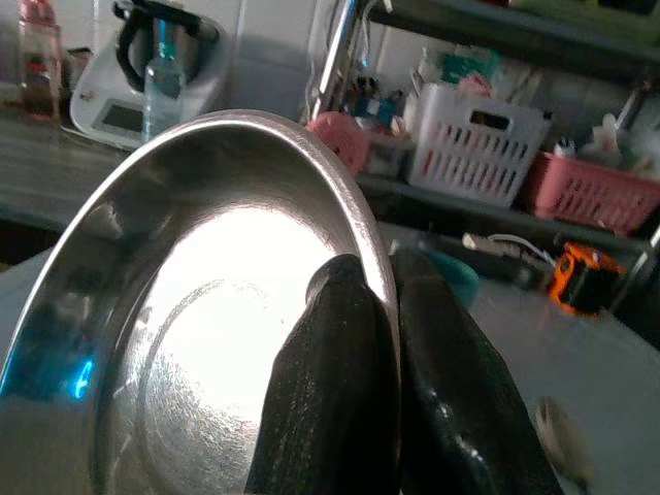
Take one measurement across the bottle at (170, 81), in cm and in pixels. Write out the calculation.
Actual size ~ 6.6 cm
Opposite edges: (146, 80), (185, 82)
Apparent size = sqrt((185 - 146)**2 + (82 - 80)**2) = 39 px
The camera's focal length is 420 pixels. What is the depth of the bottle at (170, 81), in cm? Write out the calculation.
Depth = focal length * actual size / apparent size = 420 * 6.6 / 39 = 71.1 cm
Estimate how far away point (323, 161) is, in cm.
10.1
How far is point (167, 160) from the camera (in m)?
0.15
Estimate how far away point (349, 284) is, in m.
0.08
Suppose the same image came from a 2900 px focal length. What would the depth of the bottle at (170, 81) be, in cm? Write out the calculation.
Depth = focal length * actual size / apparent size = 2900 * 6.6 / 39 = 490.8 cm
